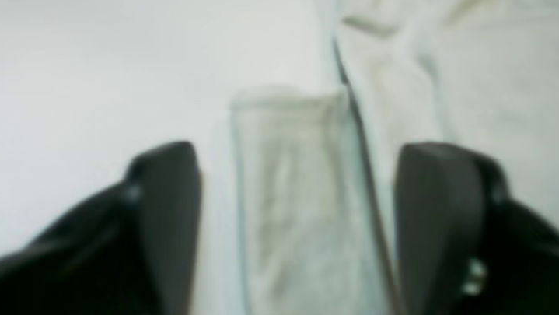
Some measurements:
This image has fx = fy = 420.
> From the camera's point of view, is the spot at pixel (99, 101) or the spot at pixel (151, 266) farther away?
The spot at pixel (99, 101).
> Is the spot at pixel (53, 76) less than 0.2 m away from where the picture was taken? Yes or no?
Yes
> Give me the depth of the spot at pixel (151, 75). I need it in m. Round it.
It's about 0.11 m away.
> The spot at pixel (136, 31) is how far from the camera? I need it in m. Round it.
Roughly 0.11 m from the viewpoint.
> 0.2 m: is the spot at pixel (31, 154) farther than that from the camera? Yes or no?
No
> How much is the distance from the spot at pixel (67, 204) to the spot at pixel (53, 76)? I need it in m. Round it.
Straight line: 0.03 m.
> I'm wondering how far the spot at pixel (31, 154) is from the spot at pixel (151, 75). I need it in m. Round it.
The distance is about 0.03 m.
